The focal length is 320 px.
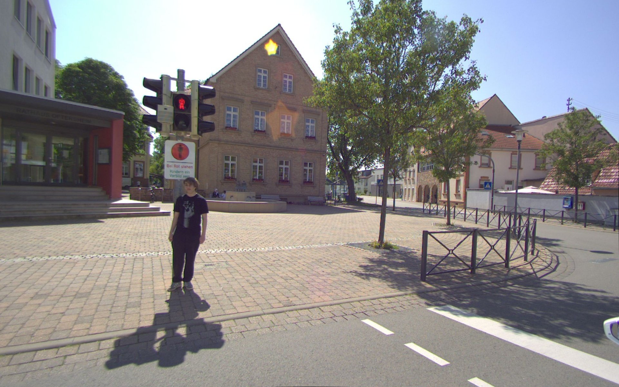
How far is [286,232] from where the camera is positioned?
35.7ft

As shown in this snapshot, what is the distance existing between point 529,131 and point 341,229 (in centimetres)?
4052

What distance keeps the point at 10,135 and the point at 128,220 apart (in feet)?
36.3

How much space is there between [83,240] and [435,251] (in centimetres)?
924

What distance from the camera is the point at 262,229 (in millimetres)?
11335

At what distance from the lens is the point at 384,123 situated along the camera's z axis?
9.09 metres

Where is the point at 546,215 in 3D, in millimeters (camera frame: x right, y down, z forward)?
(19061, 1578, 25797)

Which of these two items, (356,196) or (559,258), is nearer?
(559,258)

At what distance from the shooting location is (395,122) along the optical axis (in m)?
8.31

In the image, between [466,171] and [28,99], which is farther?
[466,171]

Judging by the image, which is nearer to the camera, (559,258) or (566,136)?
(559,258)

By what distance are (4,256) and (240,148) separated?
22.2 m

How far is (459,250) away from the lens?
938 cm

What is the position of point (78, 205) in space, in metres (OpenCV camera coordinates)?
(-8.77, 0.36, 11.95)

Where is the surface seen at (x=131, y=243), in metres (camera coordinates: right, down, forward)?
(-4.44, 1.13, 7.81)

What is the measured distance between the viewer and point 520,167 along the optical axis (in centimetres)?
3820

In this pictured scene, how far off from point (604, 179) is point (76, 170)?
37.2 metres

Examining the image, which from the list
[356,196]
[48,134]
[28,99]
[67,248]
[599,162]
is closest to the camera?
[67,248]

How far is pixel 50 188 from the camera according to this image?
13.6 metres

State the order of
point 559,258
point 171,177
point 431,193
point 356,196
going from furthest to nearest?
point 431,193 → point 356,196 → point 559,258 → point 171,177

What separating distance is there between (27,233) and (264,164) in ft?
68.8

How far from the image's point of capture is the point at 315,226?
514 inches

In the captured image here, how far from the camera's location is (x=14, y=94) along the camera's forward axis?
1112 centimetres
